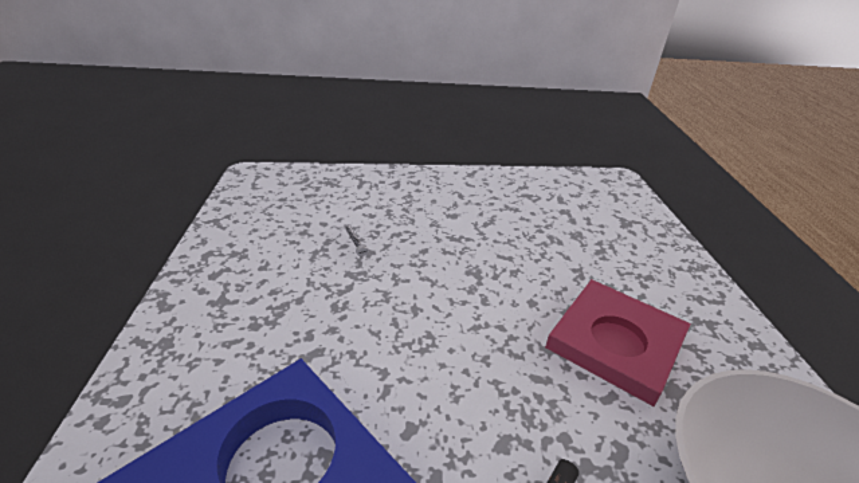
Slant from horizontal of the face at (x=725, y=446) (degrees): 20
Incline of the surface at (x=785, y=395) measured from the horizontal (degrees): 56
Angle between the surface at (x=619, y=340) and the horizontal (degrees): 0
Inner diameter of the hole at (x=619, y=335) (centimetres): 3
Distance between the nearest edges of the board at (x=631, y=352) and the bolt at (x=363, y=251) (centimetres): 15
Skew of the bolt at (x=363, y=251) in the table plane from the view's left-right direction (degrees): 63
